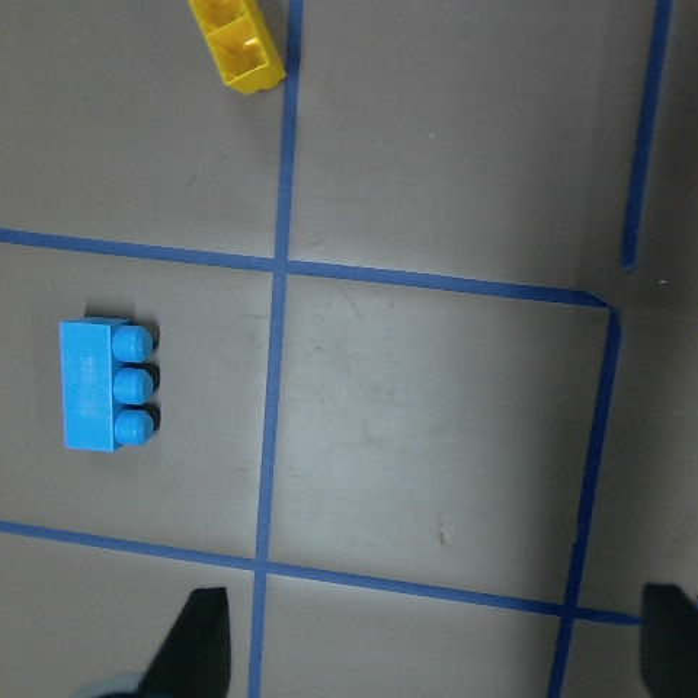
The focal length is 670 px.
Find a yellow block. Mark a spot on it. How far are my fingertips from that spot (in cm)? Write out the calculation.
Where the fingertips would meet: at (438, 593), depth ≈ 16.0 cm
Yellow block: at (234, 32), depth ≈ 41.6 cm
Ahead = object depth − fingertip depth = 41.6 − 16.0 = 25.6 cm
Right of the fingertips ≈ -10.6 cm
Down from the fingertips ≈ -25.5 cm
Total distance = √(ahead² + right² + down²) = √(25.6² + (-10.6)² + (-25.5)²) = 37.7 cm
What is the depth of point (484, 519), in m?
0.51
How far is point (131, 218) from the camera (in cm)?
49.2
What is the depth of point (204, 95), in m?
0.47
